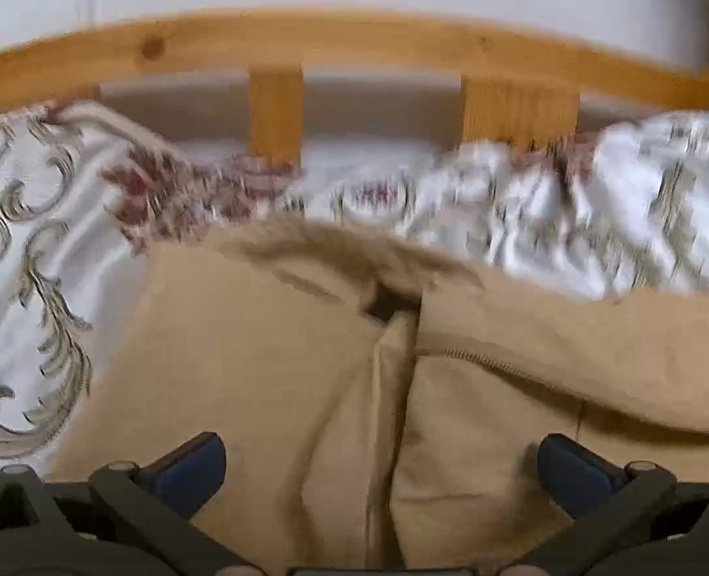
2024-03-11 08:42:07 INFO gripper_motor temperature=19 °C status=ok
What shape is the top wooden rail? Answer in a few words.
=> Long and gently curved
What distance separates the surface at 280,229 from the camera (centimetres)?
=> 24.5 cm
Compared with the wooden bed rail @ 312,38, is the tan garment @ 272,390 closer to the camera? Answer yes or no.
=> yes
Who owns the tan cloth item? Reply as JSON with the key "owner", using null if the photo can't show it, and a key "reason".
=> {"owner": null, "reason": "The photo does not show who owns the tan cloth item."}
Tell me the distance from the viewpoint to the surface at 575,21. (in centimetres)
=> 44.1 cm
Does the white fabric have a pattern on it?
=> Yes, the white fabric has a pattern of leafy scrolls and flowers.
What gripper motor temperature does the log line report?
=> The log line reports a gripper motor temperature of 19 °C.
Distance from the wooden bed rail @ 312,38 to the tan garment @ 272,390 (centimetres)?
=> 30.8 cm
